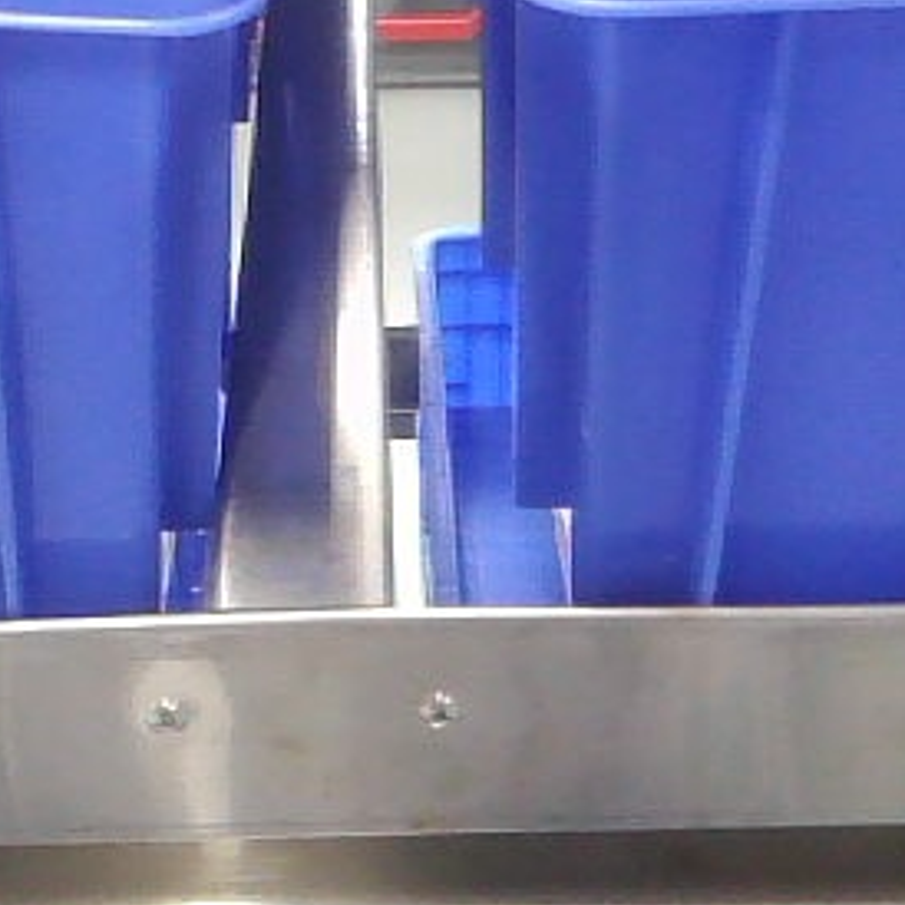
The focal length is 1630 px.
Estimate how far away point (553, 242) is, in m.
0.331
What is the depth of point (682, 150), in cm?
28.5
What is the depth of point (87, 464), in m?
0.324
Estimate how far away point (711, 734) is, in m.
0.349
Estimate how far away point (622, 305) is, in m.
0.305
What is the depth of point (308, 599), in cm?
33.8
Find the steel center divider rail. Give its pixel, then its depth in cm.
(305, 520), 35.8 cm
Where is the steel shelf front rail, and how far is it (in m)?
(249, 774), 0.355 m
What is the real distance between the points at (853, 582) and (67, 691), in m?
0.167
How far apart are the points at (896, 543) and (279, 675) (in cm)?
13.2
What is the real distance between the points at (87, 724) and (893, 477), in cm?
17.6
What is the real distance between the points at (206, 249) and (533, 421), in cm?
8.2
